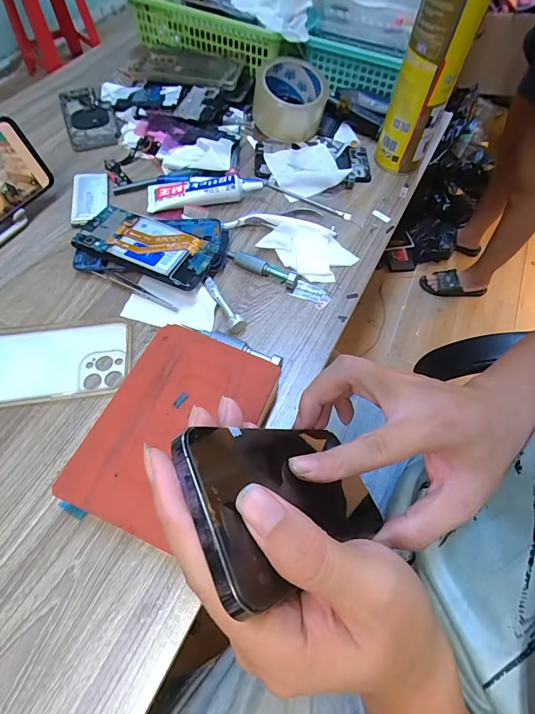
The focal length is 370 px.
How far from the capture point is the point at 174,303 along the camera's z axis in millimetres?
392

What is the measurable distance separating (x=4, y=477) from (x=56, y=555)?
8.0 centimetres

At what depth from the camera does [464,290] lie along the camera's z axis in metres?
1.334

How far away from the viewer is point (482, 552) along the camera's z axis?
29.0 cm

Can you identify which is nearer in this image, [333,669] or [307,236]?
[333,669]

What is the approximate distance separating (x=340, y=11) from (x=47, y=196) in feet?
1.610

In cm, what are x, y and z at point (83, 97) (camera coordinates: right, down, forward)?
(-28.0, -39.4, 56.5)

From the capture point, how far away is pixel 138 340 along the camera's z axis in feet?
1.214

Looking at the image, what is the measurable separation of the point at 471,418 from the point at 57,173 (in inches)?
21.79

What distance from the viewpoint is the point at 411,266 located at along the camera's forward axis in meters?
1.390

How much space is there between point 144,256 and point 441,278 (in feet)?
4.072

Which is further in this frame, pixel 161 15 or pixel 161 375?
pixel 161 15

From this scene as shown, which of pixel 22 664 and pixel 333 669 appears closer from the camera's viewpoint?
pixel 333 669

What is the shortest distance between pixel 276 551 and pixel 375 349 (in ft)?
3.829

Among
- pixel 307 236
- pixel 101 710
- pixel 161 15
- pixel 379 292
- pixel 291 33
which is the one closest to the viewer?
pixel 101 710

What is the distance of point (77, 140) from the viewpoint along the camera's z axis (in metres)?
0.521

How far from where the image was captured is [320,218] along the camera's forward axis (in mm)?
455

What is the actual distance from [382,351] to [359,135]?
31.86 inches

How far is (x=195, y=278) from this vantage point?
38.2cm

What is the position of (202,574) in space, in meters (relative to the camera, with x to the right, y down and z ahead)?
(-0.024, 0.082, 0.139)

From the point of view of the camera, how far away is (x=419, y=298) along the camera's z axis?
4.390 feet

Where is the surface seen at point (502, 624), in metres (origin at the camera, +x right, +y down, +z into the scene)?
(0.168, 0.191, 0.266)

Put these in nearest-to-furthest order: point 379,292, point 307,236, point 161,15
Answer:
point 307,236 < point 161,15 < point 379,292
